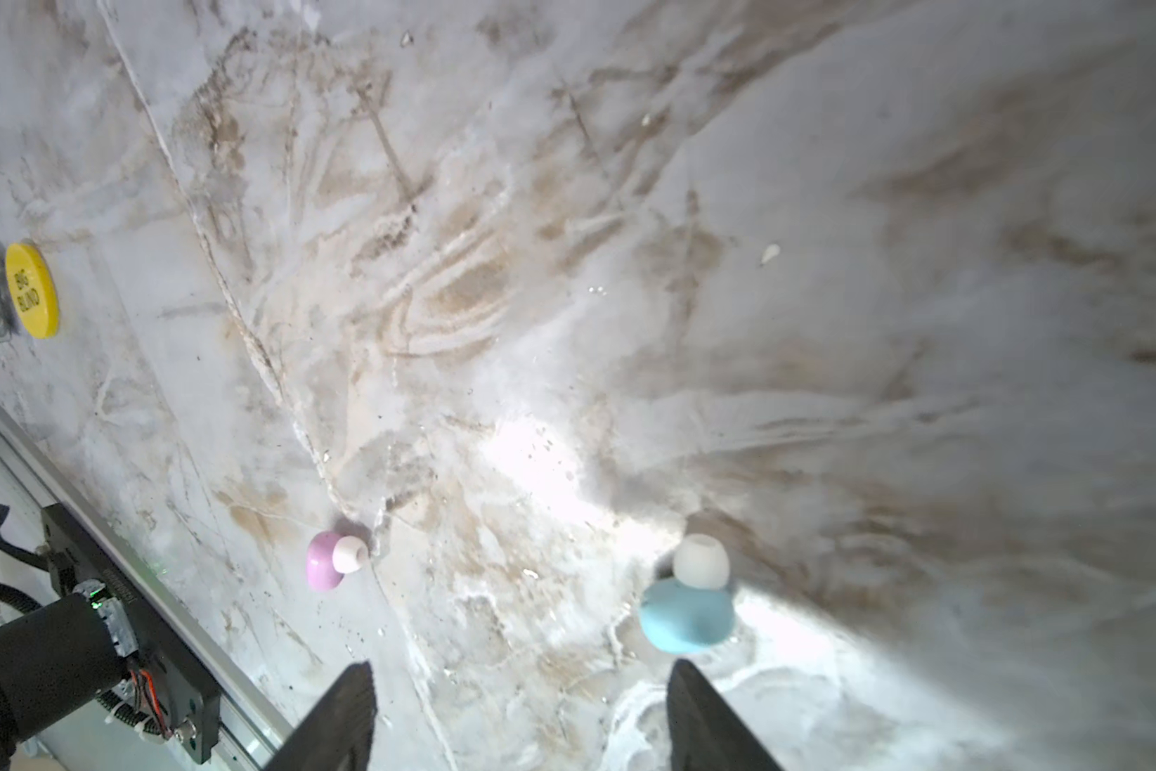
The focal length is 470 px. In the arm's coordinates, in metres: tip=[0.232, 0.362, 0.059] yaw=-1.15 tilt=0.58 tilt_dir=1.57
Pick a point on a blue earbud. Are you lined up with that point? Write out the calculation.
Blue earbud: at (686, 619)
Going straight down, the gripper lands at: (601, 584)
Offset right in the picture ~ 0.024 m
Offset up in the picture ~ 0.002 m
Picture right, in the arm's axes = (cos(yaw), sin(yaw)) = (cos(-1.15), sin(-1.15)) = (0.408, -0.913)
Picture up, in the arm's axes = (-sin(yaw), cos(yaw)) = (0.913, 0.408)
Move = offset right * picture right + offset up * picture up = 0.024 * (0.408, -0.913) + 0.002 * (0.913, 0.408) = (0.012, -0.021) m
Goal = tip + move = (0.232, 0.362) + (0.012, -0.021) = (0.244, 0.341) m
Distance to move = sqrt(0.012**2 + (-0.021)**2) = 0.024 m
Lined up (within 0.02 m)? 0.024 >= 0.02, so no
